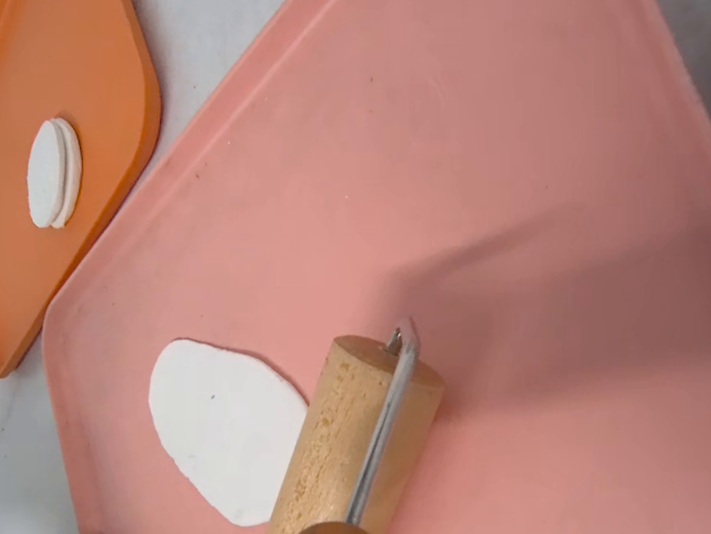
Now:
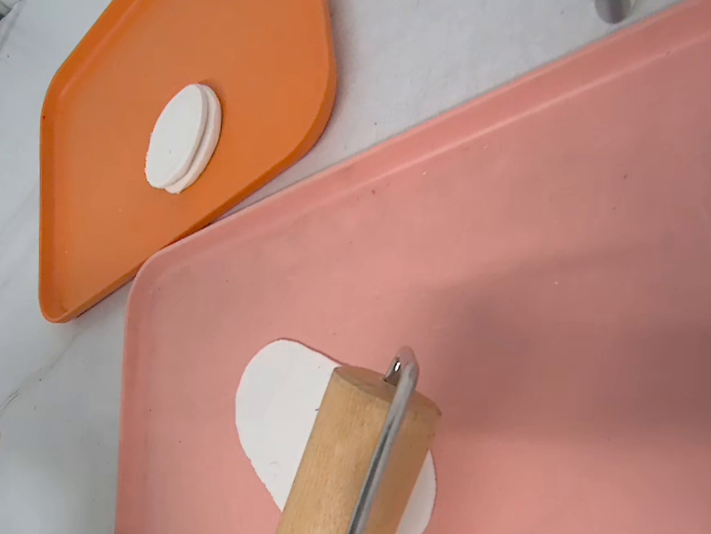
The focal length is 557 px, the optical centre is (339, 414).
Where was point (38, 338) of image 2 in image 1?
out of view
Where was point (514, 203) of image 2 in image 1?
[311, 144]
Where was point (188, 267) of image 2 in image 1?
[84, 293]
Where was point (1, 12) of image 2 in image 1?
out of view
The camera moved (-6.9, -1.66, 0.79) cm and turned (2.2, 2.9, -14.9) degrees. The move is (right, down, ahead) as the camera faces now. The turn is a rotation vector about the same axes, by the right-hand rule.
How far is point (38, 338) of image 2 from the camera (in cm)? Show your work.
Same point in image 1: out of view, so can't triangulate
Depth by eye ≈ 48.6 cm
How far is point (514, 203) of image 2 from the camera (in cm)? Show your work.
Same point in image 1: (311, 144)
Lens distortion: small, but non-square pixels can throw off triangulation
Depth by eye ≈ 22.9 cm
